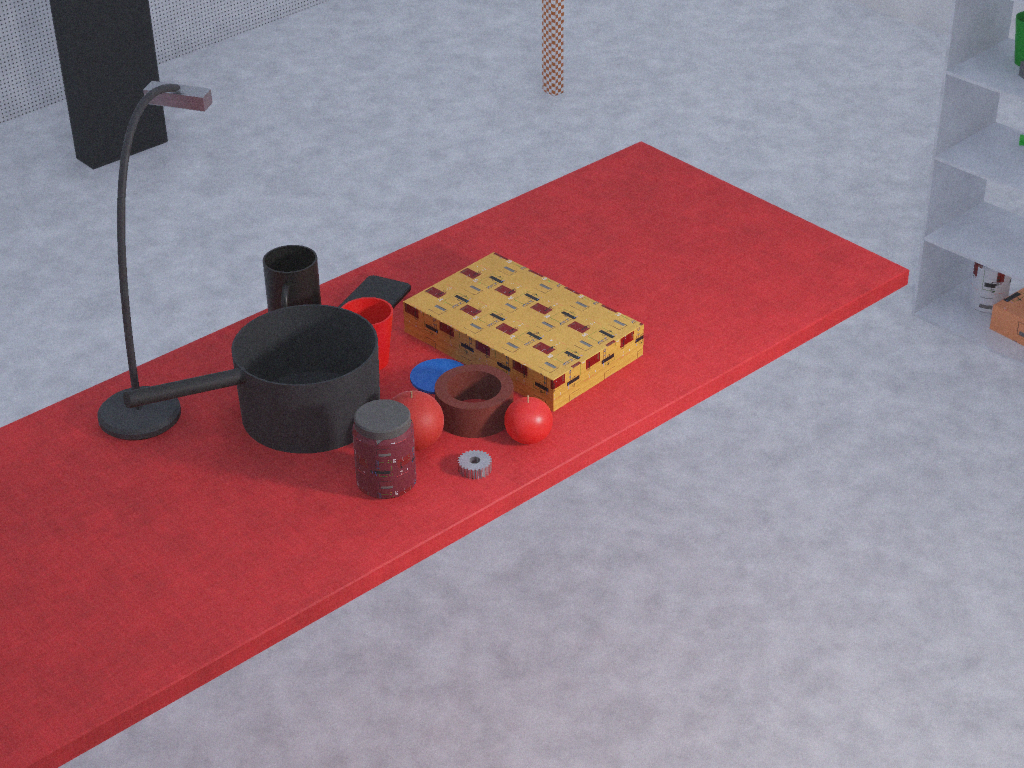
Camera distance of the box located at <524, 329>?
Answer:
263 cm
distance from camera to the gear located at <474, 464>?
Answer:
244 cm
what is distance of the pot located at <293, 359> to the camera
Answer:
262 cm
I wonder if the point at <126, 312> is further away from the camera than the point at <512, 226>.
Answer:
No
